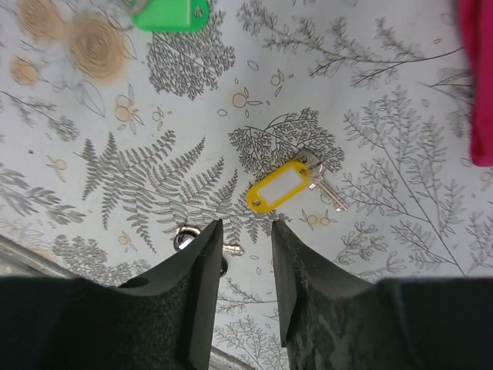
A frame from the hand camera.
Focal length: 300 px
Quick check: width of the yellow key tag @ (290, 179)?
2.1 cm.
Check the length of the yellow key tag @ (290, 179).
4.8 cm.
Along the viewing direction, how far away is the red cloth @ (471, 23)?
15.4 cm.
